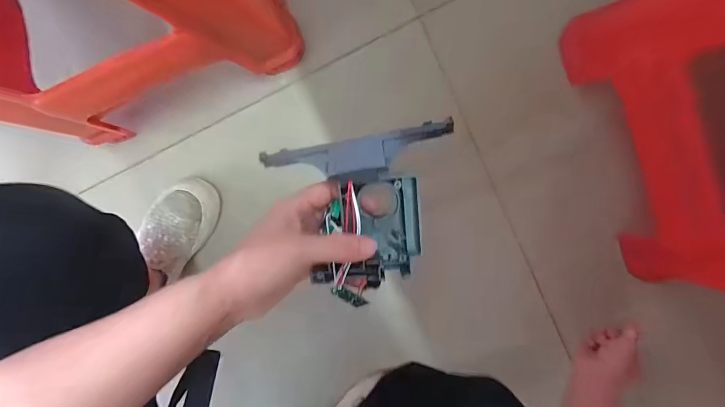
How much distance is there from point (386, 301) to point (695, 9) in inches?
19.79

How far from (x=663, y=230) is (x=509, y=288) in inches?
8.97

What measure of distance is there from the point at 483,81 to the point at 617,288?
0.37 m

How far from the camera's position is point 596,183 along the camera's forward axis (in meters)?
0.54

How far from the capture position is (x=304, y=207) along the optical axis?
0.27 m

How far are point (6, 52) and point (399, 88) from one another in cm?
50.4

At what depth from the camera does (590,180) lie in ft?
1.78

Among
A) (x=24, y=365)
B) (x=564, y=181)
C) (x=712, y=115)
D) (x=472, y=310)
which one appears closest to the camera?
(x=24, y=365)

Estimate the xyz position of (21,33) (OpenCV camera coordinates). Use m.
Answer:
(-0.434, -0.216, 0.482)

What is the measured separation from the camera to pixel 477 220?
68.5 centimetres

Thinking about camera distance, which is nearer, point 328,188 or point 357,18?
point 328,188

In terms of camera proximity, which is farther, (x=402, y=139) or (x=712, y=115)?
(x=712, y=115)

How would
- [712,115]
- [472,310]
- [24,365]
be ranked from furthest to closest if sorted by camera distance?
[712,115] > [472,310] > [24,365]

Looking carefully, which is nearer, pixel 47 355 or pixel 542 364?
pixel 47 355

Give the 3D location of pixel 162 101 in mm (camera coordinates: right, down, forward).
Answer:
(-323, -166, 612)

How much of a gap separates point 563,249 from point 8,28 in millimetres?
801

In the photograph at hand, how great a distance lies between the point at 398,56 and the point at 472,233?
1.089 feet

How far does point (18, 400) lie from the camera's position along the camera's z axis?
0.19 m

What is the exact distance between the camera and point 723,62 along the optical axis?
0.95m

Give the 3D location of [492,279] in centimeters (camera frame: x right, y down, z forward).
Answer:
(22.4, 13.1, 65.2)

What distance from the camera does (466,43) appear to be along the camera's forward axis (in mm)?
546

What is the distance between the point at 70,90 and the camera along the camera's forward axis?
0.41 meters

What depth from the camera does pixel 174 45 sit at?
1.289ft
